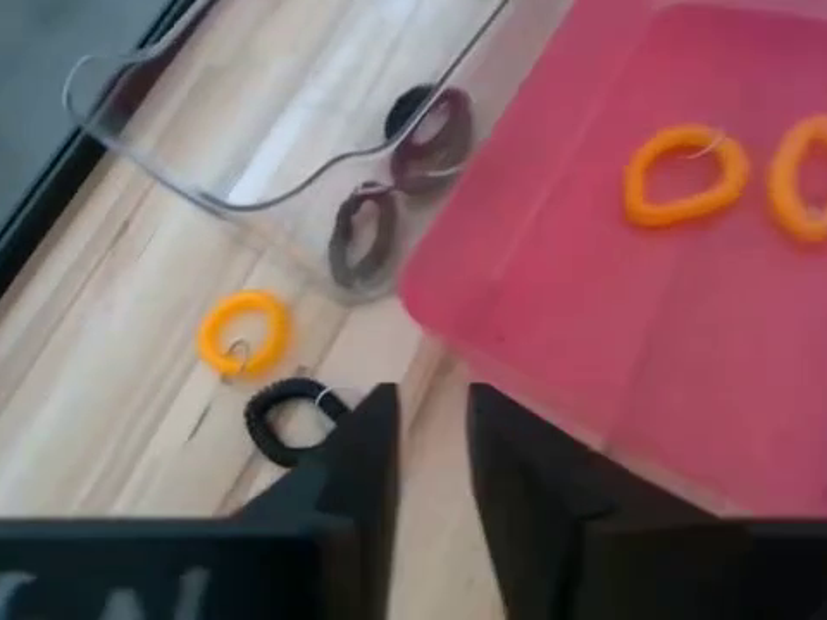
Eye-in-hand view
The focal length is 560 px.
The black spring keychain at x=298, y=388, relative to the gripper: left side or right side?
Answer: Left
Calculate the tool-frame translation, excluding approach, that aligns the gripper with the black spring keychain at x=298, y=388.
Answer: Left by 54 mm, then down by 73 mm
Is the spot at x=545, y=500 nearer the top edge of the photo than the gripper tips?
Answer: No
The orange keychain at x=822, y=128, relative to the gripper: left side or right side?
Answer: Right
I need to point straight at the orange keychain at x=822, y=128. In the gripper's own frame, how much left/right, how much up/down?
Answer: Right by 189 mm, then up by 50 mm
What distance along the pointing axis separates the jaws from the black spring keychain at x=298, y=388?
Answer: 152 mm
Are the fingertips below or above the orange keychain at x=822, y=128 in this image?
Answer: Below
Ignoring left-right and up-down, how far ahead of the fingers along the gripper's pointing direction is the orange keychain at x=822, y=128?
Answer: 170 mm
